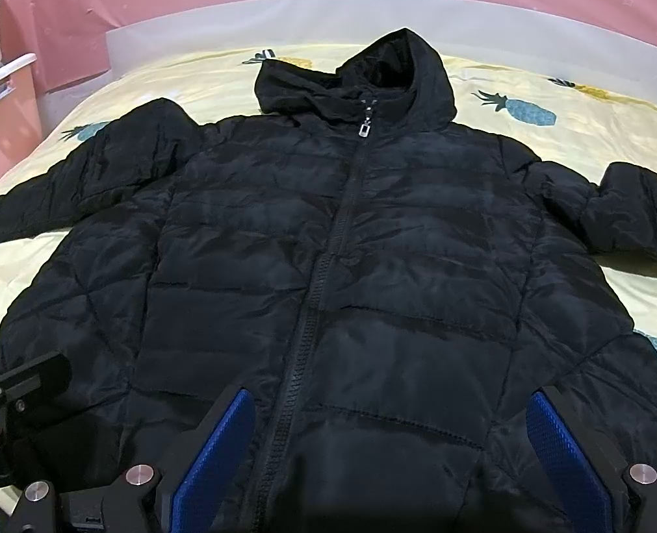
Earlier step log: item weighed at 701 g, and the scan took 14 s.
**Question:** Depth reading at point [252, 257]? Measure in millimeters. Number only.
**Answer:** 300

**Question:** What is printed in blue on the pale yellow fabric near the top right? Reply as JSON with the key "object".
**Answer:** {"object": "pineapple"}

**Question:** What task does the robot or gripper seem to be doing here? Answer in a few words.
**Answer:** Folding or arranging clothing

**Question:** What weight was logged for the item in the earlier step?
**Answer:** The item's logged weight was 701 g.

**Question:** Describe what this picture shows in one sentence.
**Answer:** A black quilted jacket with a front zipper lies spread out on a pale yellow fruit-print sheet, with blue-padded gripper fingers in the foreground.

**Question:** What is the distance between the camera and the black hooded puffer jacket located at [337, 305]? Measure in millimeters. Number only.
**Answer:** 262

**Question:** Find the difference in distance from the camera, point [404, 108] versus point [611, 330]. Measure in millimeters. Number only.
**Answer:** 272

